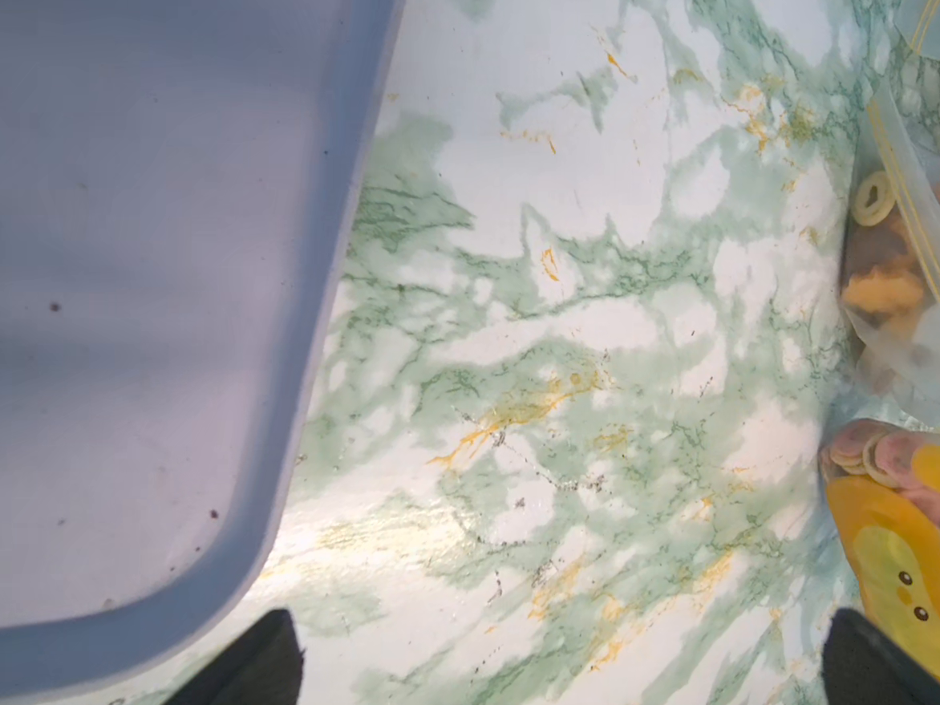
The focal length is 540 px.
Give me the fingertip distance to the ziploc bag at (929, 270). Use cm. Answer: 29.2 cm in a straight line.
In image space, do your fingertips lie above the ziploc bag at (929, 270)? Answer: No.
